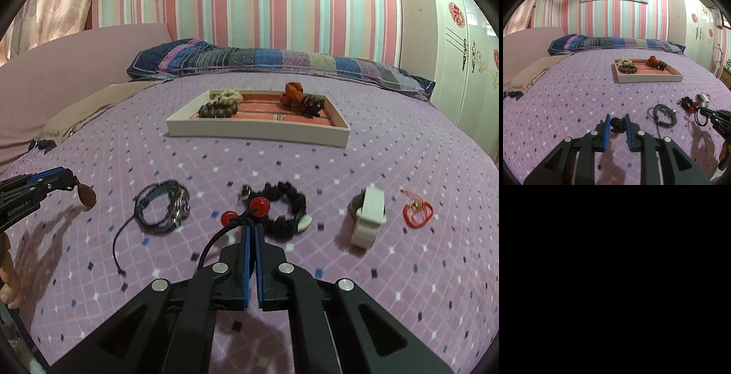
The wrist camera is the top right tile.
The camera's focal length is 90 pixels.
The white jewelry tray @ (x=649, y=79) is at a depth of 33.3 cm.
The striped pillow @ (x=616, y=42) is at a depth of 101.1 cm.
Between the spot at pixel (x=548, y=97) and the spot at pixel (x=632, y=164), the more distant from the lens is the spot at pixel (x=548, y=97).
The real-world distance between the white jewelry tray @ (x=649, y=79) and the orange scrunchie @ (x=651, y=63) is approximately 20.7 cm.
The estimated depth of the spot at pixel (x=643, y=115) from the camera is 20.4 cm.
The actual distance between the spot at pixel (x=632, y=164) and the striped pillow @ (x=616, y=42) is close to 119.0 cm.
